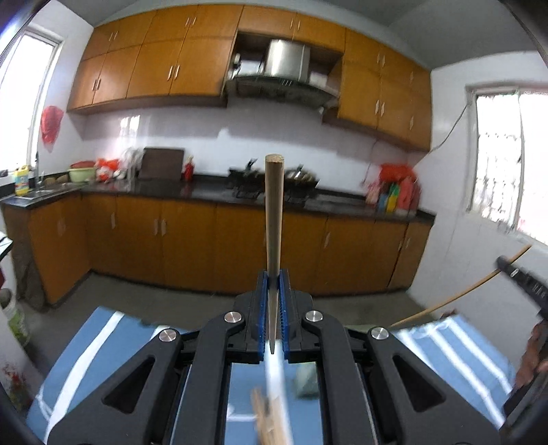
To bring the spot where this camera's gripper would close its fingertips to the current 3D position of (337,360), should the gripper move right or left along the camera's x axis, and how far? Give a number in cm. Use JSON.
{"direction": "right", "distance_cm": 2.0}

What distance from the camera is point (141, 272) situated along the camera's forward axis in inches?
53.77

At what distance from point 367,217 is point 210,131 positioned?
149.6 centimetres

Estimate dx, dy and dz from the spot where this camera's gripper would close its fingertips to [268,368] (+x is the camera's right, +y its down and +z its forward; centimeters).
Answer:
(-1.1, 27.0, 23.5)

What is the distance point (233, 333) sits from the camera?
0.231 ft

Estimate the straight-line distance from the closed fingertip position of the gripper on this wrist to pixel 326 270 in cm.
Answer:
154.2

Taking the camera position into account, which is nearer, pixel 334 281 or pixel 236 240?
pixel 236 240

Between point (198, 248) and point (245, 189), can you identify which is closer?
point (198, 248)

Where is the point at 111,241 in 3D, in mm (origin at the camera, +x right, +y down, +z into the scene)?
(-1224, 146, 1255)

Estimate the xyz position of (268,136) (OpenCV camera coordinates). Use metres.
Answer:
(-0.042, -0.760, 1.776)

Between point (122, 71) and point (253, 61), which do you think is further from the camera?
point (253, 61)

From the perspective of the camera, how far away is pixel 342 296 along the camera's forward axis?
172.7 cm

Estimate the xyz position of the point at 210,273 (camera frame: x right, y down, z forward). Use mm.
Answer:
(-454, 371, 1448)

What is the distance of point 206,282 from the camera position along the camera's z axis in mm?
1464

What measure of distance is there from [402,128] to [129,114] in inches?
101.91

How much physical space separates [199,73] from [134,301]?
1.734 m

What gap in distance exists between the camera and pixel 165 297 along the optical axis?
53.42 inches

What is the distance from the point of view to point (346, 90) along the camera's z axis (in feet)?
4.578

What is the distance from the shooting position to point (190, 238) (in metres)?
1.349

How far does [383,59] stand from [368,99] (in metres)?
0.540

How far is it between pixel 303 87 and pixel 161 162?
1.333m

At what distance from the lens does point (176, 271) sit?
1404 mm

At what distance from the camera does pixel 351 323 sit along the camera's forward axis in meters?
1.371

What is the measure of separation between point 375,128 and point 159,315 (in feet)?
7.207

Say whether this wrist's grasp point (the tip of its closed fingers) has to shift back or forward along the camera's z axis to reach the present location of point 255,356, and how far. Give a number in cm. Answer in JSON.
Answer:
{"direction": "back", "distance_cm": 6.8}
